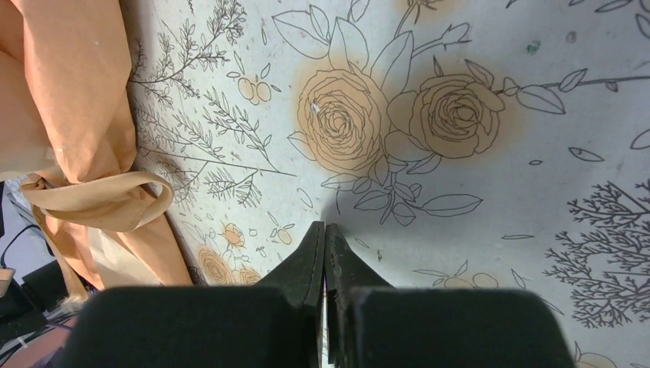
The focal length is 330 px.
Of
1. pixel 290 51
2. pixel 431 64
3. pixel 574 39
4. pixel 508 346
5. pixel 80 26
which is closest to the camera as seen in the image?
pixel 508 346

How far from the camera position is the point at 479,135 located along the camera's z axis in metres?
0.10

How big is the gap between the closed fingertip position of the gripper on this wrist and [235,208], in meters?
0.07

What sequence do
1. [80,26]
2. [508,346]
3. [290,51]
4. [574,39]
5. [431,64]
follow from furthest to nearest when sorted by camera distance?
[80,26], [290,51], [431,64], [574,39], [508,346]

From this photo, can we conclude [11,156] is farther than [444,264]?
Yes

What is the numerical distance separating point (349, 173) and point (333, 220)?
1.06 inches

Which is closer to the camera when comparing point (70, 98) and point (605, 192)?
point (605, 192)

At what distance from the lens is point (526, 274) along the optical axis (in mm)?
108

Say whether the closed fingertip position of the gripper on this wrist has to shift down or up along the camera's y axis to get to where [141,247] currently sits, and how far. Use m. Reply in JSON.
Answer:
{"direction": "down", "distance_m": 0.023}

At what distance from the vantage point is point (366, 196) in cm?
13.2

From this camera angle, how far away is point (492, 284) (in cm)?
11.7

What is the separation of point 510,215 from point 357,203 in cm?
5.6

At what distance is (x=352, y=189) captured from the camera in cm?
13.4

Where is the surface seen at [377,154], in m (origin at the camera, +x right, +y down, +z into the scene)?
(0.018, -0.012, 0.120)

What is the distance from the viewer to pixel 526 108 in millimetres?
87

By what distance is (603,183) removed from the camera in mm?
85

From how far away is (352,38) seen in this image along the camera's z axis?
0.11m

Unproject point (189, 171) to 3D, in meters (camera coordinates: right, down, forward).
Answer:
(-0.084, -0.010, 0.201)

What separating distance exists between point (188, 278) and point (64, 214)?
104mm

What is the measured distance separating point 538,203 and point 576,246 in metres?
0.02

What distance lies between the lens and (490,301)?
0.03 metres

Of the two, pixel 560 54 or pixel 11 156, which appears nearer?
pixel 560 54

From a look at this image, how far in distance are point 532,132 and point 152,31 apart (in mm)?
170

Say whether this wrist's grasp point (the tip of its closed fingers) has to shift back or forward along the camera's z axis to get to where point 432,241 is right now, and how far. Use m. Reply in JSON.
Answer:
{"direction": "back", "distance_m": 0.026}

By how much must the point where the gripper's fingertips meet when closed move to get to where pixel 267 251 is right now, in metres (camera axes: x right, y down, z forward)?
(-0.035, 0.019, 0.043)

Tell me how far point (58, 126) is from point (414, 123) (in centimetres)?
17.0

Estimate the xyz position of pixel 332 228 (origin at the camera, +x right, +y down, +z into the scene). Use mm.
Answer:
(2, 16, 131)
